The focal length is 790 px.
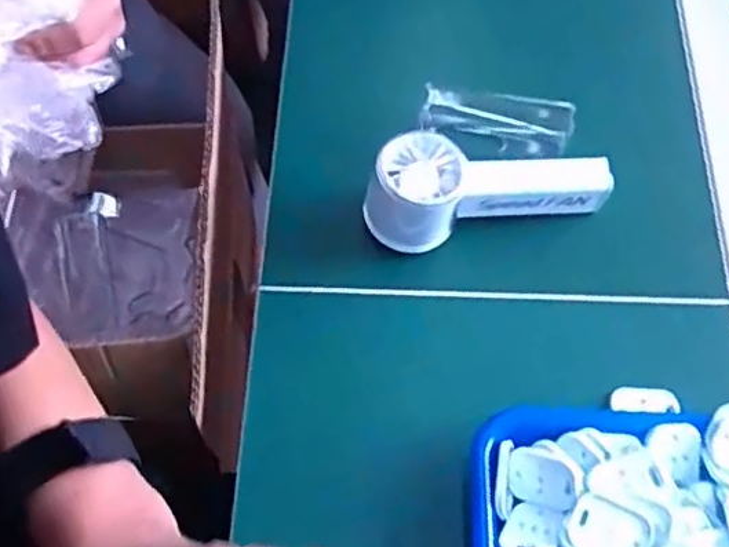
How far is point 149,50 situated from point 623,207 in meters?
0.554

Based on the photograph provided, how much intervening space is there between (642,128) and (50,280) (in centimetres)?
55.8

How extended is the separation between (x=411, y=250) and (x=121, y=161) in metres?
0.390

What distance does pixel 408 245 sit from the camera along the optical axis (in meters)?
0.507

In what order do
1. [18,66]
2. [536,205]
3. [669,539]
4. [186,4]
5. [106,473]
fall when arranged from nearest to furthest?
[106,473] < [669,539] < [536,205] < [18,66] < [186,4]

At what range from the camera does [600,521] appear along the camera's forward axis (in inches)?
15.65

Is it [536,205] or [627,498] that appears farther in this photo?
[536,205]

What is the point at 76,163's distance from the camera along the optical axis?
63.8cm

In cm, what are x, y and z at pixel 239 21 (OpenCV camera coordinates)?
(-16.1, -32.4, 101.1)

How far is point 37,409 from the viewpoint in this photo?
0.358 meters

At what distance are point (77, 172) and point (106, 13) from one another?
0.134 m

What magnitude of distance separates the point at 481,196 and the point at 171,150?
15.88 inches

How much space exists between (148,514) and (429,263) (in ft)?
0.835

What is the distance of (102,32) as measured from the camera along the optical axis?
579 mm

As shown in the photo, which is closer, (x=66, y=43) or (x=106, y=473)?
(x=106, y=473)

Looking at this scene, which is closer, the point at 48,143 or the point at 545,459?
the point at 545,459

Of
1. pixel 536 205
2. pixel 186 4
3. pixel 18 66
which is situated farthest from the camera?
pixel 186 4

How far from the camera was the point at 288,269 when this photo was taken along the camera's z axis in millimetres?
522

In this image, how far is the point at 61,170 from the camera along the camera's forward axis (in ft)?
2.085

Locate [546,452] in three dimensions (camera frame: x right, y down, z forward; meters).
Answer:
(0.097, 0.095, 0.417)

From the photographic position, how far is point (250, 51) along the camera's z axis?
3.360 ft

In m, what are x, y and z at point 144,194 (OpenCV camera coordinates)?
(-0.223, -0.079, 0.795)

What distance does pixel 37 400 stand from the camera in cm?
35.9
